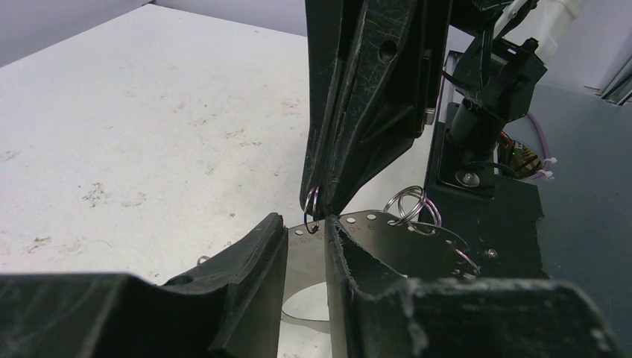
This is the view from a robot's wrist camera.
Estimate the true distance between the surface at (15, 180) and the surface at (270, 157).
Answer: ~295 millimeters
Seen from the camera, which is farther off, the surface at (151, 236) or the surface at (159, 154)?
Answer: the surface at (159, 154)
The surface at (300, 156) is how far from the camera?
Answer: ~428 millimeters
